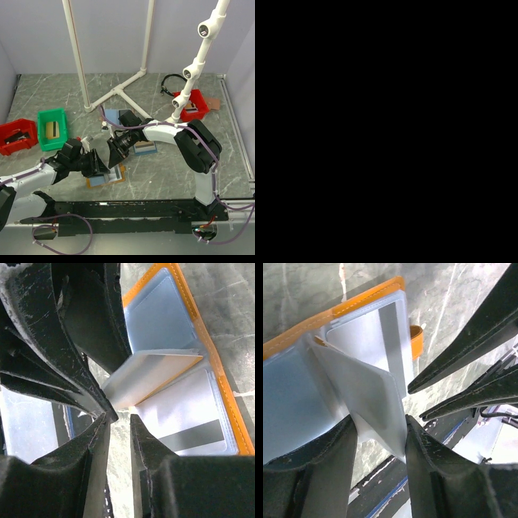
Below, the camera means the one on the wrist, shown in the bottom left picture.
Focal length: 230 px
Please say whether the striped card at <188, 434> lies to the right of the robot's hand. yep
